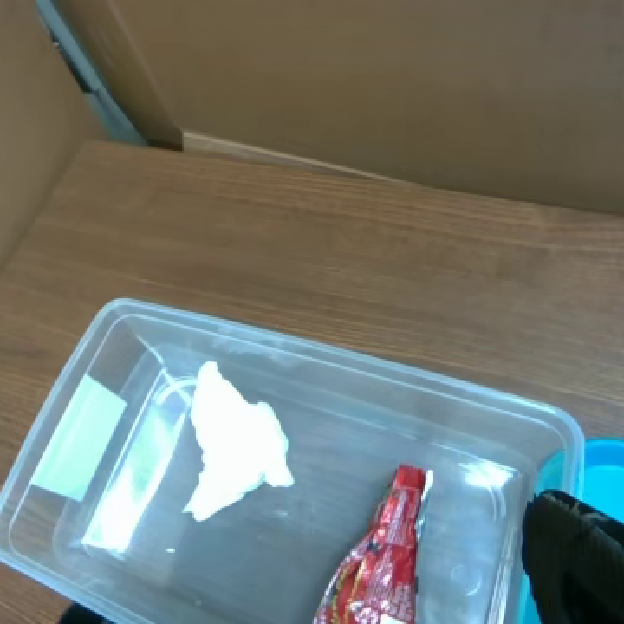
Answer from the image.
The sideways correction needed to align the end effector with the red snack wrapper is 7cm to the right.
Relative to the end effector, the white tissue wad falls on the left.
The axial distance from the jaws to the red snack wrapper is 16cm.
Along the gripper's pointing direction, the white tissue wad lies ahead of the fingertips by 25cm.
